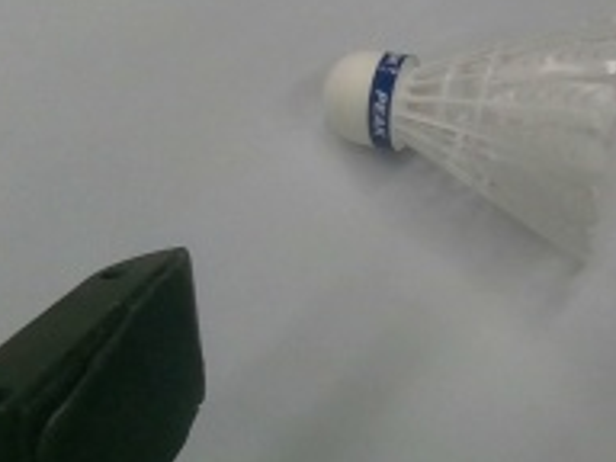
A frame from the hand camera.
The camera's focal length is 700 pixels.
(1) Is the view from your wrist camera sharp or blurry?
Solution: Slightly blurry
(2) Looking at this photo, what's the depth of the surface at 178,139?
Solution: About 19.9 cm.
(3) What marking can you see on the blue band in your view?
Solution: The blue band has the word "PEAK" on it in white letters.
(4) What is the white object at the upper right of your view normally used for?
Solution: Playing badminton
